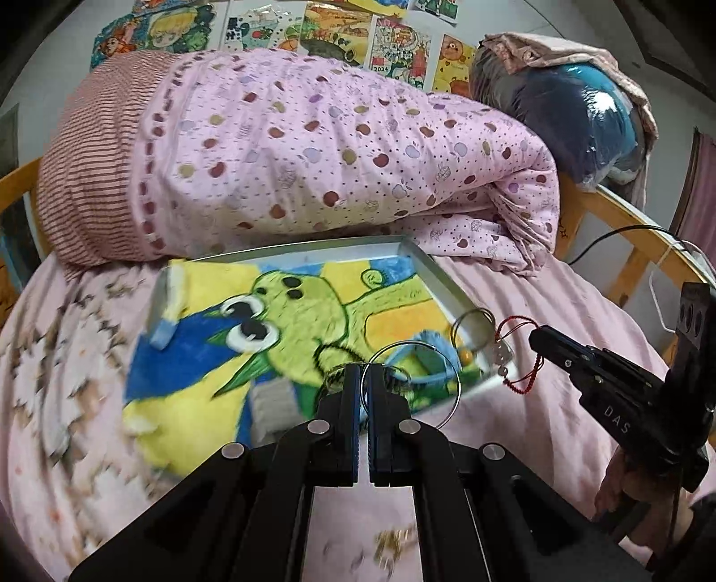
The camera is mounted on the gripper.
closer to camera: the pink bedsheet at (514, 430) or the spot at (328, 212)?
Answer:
pink bedsheet at (514, 430)
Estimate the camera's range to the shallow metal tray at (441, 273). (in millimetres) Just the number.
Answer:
356
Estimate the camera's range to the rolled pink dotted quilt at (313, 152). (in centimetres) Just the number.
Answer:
27.5
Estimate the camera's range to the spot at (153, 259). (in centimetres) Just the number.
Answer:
30.5
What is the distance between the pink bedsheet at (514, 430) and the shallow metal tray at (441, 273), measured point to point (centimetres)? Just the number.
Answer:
21.9
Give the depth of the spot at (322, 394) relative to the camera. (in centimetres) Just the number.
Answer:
23.3
